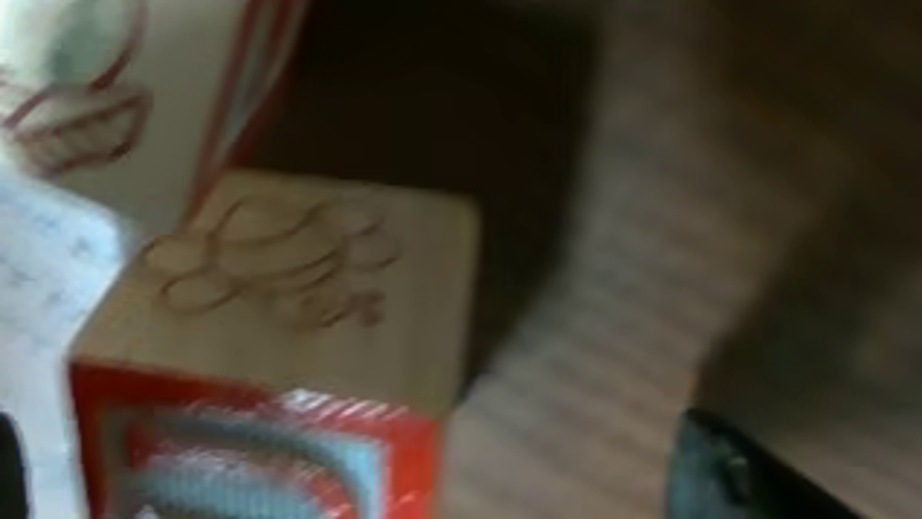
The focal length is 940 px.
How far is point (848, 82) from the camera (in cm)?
7.7
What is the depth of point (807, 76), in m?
0.08
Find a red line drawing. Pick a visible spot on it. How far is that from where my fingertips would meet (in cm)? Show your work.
Where the fingertips would meet: at (328, 495), depth ≈ 9.5 cm
Red line drawing: at (291, 256), depth ≈ 8.1 cm
Forward = object depth - fingertip depth = 8.1 - 9.5 = -1.4 cm
Right of the fingertips ≈ -0.3 cm
Down from the fingertips ≈ -2.6 cm
Total distance = sqrt(forward^2 + right^2 + down^2) = sqrt((-1.4)^2 + (-0.3)^2 + (-2.6)^2) = 3.0 cm
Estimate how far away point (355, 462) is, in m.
0.07
